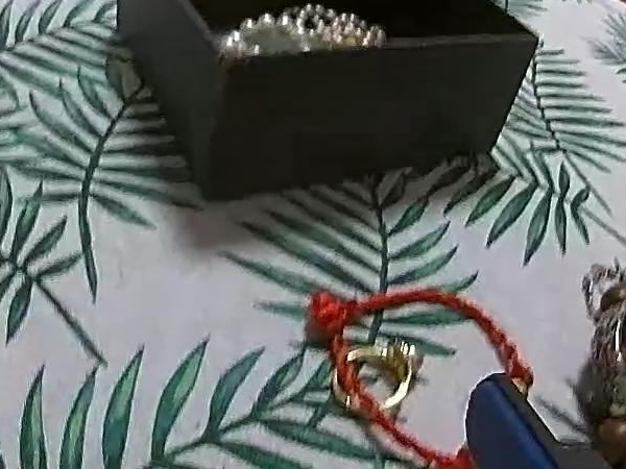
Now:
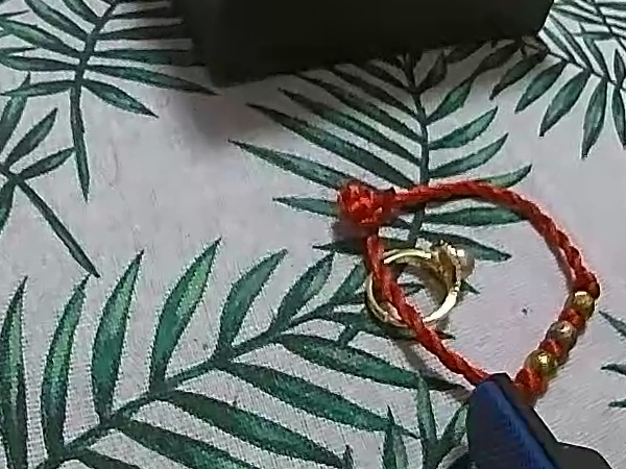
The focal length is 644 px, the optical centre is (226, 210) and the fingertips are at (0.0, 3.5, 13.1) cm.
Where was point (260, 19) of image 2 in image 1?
[247, 147]
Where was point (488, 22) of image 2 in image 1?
[445, 144]
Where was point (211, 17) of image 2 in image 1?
[202, 141]
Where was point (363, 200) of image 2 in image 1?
[330, 306]
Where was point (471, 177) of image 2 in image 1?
[423, 285]
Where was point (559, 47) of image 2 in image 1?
[509, 164]
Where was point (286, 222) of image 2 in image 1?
[265, 323]
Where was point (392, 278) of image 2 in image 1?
[354, 371]
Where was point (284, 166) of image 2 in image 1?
[264, 275]
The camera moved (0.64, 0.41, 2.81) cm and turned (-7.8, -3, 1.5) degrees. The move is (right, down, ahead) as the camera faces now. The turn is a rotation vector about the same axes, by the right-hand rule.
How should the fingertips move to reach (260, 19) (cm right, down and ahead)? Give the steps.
In image 1: (247, 147)
Lens distortion: too large to triangulate
Depth by eye ≈ 16.4 cm
Right of the camera = (x − centre x) × depth ÷ focal length = (260 − 226) × 16.4 ÷ 644 = 0.9 cm
Down from the camera = (y − centre y) × depth ÷ focal length = (19 − 210) × 16.4 ÷ 644 = -4.9 cm
Offset = (right, down, depth) − fingertips = (0.9, -4.9, 16.4) − (0.0, 3.5, 13.1) = (0.9, -8.4, 3.3) cm
Between the fingers? no
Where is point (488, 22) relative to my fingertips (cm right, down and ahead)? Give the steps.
In image 1: (445, 144)
Lens distortion: too large to triangulate
Depth by eye ≈ 19.5 cm
Right of the camera ≈ 8.7 cm
Down from the camera ≈ -6.2 cm
Offset = (right, down, depth) − fingertips = (8.7, -6.2, 19.5) − (0.0, 3.5, 13.1) = (8.7, -9.7, 6.4) cm
Between the fingers? no
